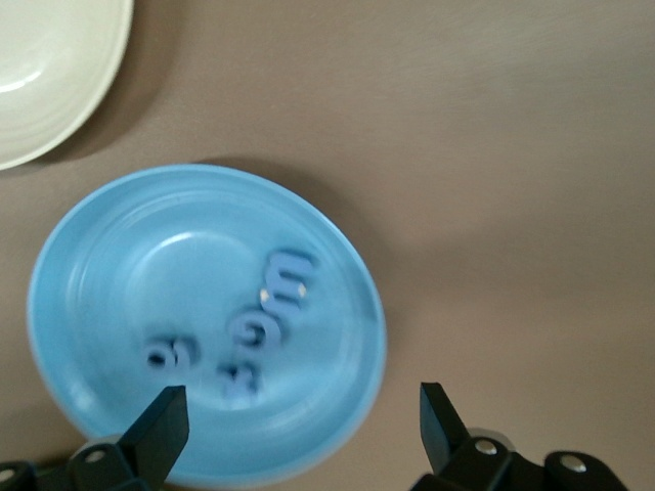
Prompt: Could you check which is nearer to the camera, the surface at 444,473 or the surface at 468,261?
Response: It looks like the surface at 444,473 is nearer.

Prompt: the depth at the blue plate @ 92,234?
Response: About 8.5 inches from the camera.

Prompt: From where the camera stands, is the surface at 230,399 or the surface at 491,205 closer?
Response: The surface at 491,205 is closer.

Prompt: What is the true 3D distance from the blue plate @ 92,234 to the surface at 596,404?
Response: It comes to 12.9 inches.

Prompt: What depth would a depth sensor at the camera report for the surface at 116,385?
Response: Its depth is about 9.8 inches.

